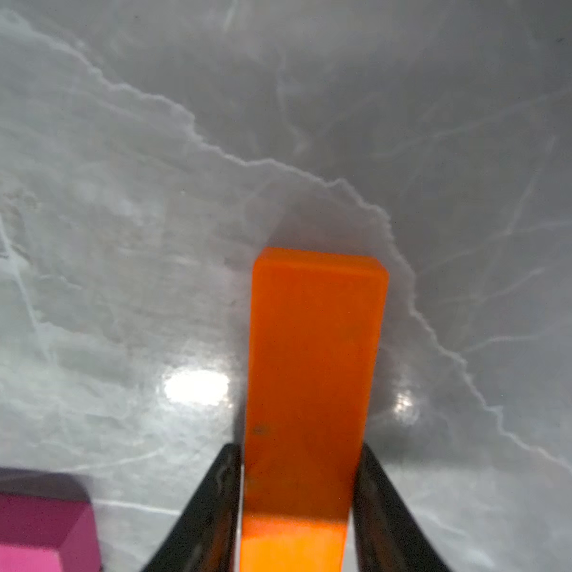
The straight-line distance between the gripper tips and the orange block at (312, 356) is 4.1 cm.
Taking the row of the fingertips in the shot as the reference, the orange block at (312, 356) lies above it.
